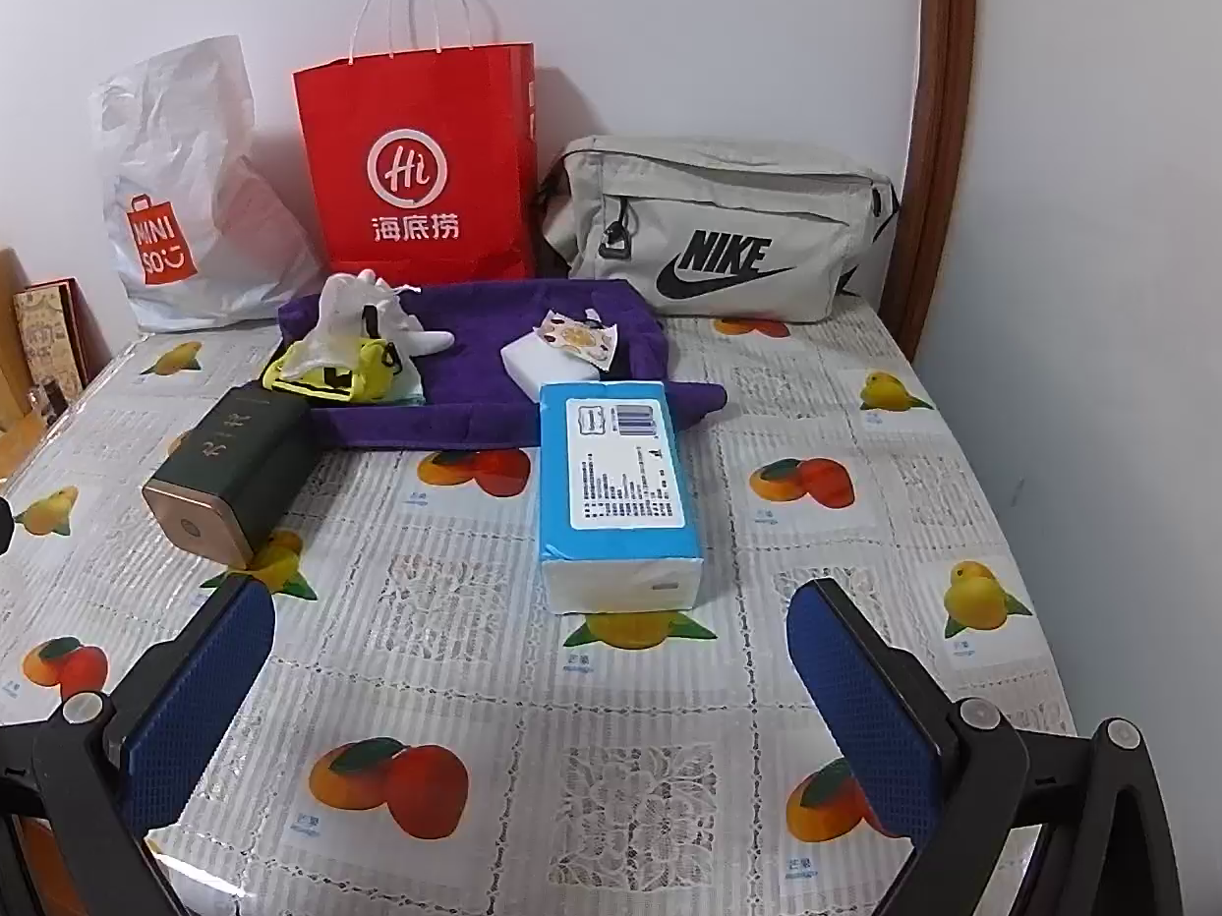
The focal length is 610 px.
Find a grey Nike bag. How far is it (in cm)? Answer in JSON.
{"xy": [713, 227], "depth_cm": 56.2}
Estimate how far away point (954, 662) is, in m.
0.282
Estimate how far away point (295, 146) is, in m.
0.675
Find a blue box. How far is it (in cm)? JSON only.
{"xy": [619, 543], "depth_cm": 31.6}
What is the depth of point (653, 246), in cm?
57.9
